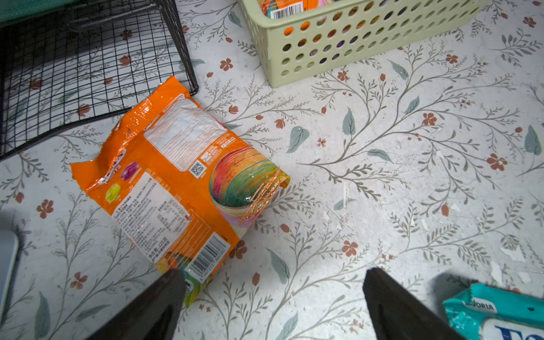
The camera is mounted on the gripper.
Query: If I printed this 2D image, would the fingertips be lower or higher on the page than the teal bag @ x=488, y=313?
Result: In the 2D image, the fingertips appear higher than the teal bag @ x=488, y=313.
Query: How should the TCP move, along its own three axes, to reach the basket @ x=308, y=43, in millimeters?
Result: Using the gripper's own axes, the move from the fingertips to the basket @ x=308, y=43 is 35mm right, 106mm up and 145mm forward.
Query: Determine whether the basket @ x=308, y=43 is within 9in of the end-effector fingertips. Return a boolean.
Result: true
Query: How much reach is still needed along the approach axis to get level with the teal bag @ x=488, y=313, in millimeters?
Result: 23mm ahead.
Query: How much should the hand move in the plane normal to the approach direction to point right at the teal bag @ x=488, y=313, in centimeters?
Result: It's 17.1cm right and 7.5cm down in the gripper's frame.
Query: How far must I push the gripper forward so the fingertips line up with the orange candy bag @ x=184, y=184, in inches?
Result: Still 3.1in.
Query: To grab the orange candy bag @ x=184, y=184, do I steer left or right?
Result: Easy: left.
